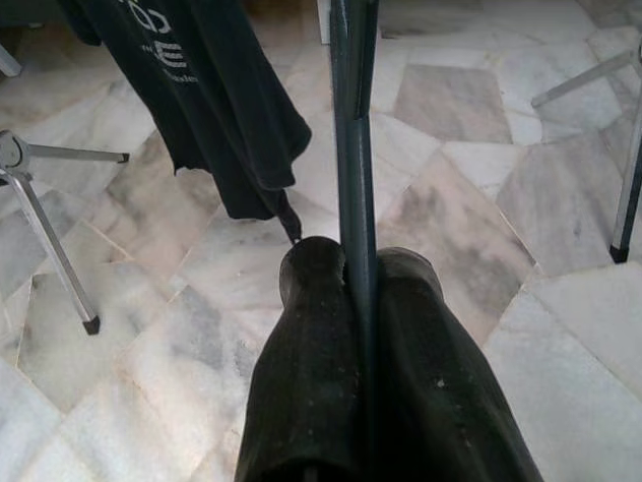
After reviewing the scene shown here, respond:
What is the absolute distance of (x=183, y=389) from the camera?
30.88 inches

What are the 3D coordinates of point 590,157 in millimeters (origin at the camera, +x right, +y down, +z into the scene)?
(606, -188, 917)

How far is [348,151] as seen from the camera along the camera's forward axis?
0.081 metres

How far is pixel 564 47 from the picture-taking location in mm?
1075

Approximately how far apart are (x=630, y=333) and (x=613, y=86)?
0.621 metres

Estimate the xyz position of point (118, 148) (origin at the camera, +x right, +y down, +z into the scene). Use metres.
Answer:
(-0.538, -0.244, 1.097)

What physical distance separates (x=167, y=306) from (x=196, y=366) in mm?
149

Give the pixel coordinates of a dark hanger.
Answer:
(350,129)

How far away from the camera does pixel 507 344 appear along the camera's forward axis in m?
0.755

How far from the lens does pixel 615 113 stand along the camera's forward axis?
0.962 metres

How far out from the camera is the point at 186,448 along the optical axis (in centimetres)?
73.5

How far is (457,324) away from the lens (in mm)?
66

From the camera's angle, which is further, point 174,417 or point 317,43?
point 317,43

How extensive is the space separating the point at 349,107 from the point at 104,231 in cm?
103.7

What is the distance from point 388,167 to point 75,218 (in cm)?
76.5

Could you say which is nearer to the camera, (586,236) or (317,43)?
(586,236)

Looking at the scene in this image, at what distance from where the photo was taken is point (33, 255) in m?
0.965

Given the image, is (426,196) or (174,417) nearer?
(174,417)
